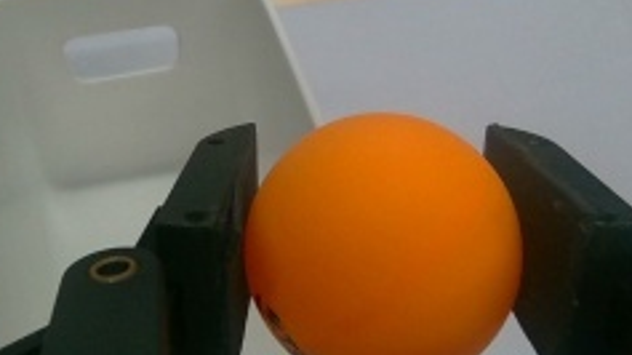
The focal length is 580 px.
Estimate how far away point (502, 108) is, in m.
0.31
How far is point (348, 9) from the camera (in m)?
0.35
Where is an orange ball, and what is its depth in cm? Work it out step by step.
Position in the image: (385, 225)
Edge pixels: (246, 250), (521, 250)
Apparent span = 521 − 246 = 275 px
Real span ≈ 4.1 cm
Distance from the camera = focal length × real span / apparent span = 580 × 4.1 / 275 = 8.6 cm
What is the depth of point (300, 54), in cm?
32.2
